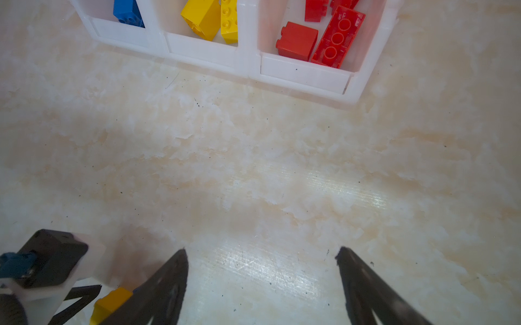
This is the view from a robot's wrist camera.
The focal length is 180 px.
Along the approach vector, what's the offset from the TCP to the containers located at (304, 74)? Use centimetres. 13.9 cm
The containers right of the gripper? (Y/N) Y
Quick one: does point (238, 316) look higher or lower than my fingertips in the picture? Lower
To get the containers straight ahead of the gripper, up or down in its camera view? Up
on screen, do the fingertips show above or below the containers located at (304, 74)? Below
